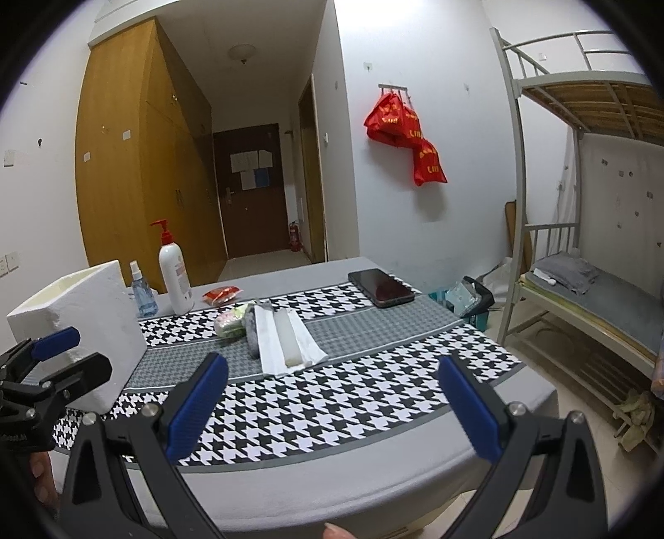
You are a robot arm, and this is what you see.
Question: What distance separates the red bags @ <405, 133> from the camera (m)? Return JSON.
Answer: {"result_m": 1.20}

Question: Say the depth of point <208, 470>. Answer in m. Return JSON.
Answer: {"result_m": 0.16}

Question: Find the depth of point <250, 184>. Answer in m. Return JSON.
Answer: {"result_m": 3.54}

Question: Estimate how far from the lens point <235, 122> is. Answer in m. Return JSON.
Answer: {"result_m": 3.14}

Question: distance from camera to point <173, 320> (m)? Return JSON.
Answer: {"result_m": 0.44}

